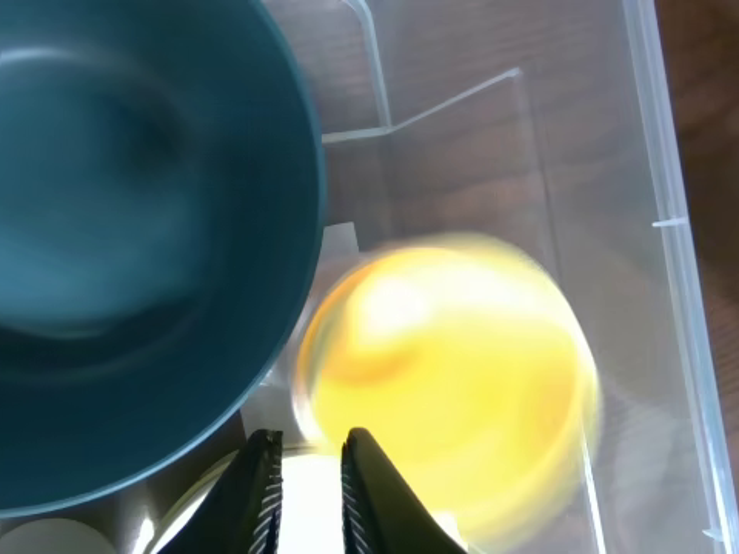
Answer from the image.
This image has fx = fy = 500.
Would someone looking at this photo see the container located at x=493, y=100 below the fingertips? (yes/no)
No.
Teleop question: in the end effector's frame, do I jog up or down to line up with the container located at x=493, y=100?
It's up.
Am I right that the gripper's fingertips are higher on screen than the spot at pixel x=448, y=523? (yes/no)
Yes.
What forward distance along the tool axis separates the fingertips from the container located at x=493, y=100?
It's 203 millimetres.
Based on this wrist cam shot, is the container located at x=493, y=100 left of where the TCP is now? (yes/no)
No.
